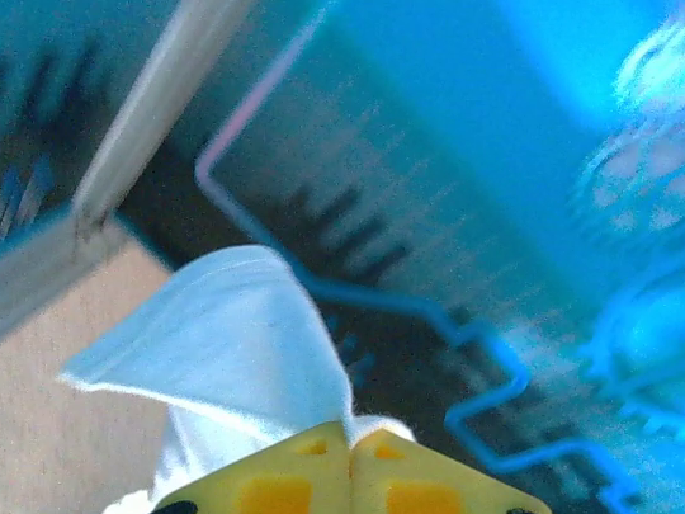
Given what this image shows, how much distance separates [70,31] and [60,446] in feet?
1.284

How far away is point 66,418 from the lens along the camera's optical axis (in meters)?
0.511

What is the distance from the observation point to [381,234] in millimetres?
572

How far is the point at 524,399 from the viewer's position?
62.7 centimetres

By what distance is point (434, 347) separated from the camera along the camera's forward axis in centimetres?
63.2

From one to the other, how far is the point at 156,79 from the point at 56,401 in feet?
1.171

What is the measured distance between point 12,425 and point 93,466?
0.088m

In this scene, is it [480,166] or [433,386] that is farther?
[433,386]

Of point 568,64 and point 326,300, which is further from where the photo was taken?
point 326,300

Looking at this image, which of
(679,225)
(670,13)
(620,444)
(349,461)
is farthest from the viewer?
(620,444)

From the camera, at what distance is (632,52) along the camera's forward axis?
0.405 meters

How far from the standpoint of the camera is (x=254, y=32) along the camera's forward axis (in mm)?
500

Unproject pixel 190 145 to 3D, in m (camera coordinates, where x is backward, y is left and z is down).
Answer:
(-0.596, 0.182, -0.134)

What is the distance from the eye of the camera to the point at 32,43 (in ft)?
1.126

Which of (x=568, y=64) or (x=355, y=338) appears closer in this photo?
(x=568, y=64)

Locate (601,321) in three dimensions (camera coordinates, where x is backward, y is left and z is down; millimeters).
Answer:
(-537, -285, 71)

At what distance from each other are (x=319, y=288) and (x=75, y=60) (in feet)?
1.205

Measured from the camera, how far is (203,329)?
6.36 inches

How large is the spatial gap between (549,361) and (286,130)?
408 millimetres

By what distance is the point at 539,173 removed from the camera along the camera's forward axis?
479mm

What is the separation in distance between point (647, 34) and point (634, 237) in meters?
0.185

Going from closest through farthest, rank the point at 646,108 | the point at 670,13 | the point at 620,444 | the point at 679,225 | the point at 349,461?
the point at 349,461
the point at 670,13
the point at 646,108
the point at 679,225
the point at 620,444

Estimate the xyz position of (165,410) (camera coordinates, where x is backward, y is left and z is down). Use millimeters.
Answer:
(-583, 211, 183)
